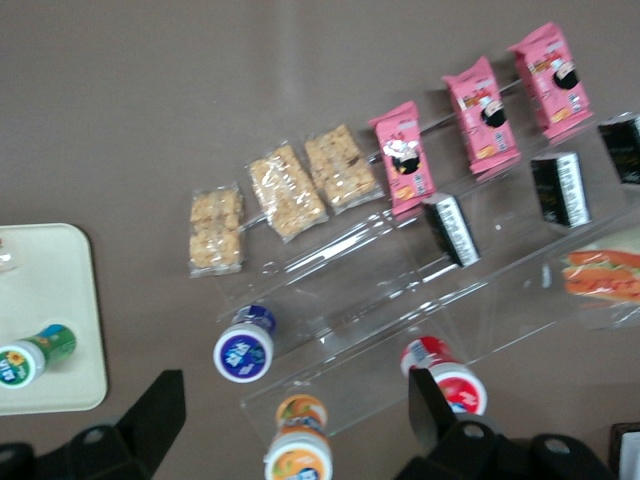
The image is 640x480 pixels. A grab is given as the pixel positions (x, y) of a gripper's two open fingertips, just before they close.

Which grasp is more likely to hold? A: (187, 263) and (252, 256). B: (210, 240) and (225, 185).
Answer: A

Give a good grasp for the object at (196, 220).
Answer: [[185, 230], [251, 229]]

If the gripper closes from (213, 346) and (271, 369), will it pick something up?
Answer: Yes

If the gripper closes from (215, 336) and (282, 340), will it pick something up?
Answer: Yes

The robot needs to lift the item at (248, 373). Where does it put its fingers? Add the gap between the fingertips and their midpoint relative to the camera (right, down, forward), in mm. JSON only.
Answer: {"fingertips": [[214, 328], [282, 357]], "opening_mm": 76, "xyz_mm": [-78, 106, 397]}

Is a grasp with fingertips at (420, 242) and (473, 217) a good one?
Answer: Yes

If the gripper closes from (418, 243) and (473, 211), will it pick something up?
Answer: Yes

